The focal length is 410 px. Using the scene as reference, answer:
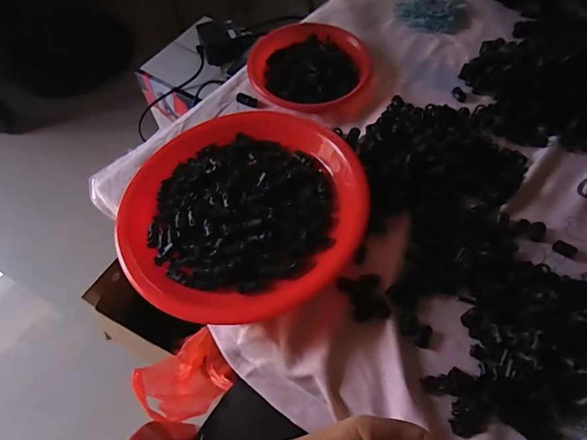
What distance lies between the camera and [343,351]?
1.245 ft

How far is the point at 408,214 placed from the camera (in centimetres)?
44.3

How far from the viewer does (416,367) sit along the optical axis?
0.368 m

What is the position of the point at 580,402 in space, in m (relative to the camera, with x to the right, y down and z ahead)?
(0.242, 0.154, 0.345)

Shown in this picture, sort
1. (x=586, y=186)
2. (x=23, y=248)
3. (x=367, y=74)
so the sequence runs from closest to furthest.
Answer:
(x=586, y=186) → (x=367, y=74) → (x=23, y=248)

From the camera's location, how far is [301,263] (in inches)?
15.57

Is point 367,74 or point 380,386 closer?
point 380,386

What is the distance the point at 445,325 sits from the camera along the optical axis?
1.276 feet

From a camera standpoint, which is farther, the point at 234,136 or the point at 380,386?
the point at 234,136

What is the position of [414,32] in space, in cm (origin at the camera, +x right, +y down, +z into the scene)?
(17.7, -27.4, 59.4)

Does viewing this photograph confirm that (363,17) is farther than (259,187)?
Yes

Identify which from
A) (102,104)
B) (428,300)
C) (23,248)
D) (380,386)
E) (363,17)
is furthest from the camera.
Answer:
(23,248)

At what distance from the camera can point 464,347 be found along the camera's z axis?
14.79 inches

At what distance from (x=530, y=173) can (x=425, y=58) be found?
0.220 meters

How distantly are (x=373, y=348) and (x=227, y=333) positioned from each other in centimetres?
15.0

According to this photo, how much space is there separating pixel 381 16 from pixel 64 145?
177.6 cm

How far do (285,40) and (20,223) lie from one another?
80.12 inches

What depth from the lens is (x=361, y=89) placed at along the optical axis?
0.527 metres

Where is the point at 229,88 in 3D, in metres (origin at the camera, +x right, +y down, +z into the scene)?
(-0.086, -0.177, 0.546)

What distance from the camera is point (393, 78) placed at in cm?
55.1

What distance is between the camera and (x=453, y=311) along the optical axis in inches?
15.57

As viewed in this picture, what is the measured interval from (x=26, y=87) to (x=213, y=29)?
875 mm

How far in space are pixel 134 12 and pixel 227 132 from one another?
1.253m
